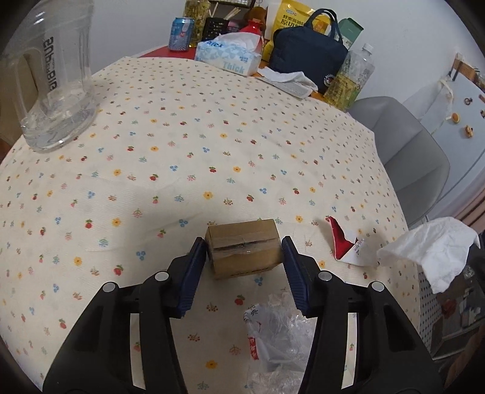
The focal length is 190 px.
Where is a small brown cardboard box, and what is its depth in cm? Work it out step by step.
Position in the image: (242, 233)
Opposite edges: (240, 222), (248, 275)
Size in the image = sqrt((248 - 240)^2 + (275 - 222)^2) = 54 px
Actual size: about 3.4 cm
Depth = focal length * actual size / size in the image = 190 * 3.4 / 54 = 12.0 cm
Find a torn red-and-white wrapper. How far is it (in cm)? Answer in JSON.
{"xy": [346, 245], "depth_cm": 15.9}
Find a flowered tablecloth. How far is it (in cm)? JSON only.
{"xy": [212, 136], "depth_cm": 20.6}
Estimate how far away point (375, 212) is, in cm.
22.4
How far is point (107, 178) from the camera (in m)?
0.14
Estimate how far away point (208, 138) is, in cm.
20.2
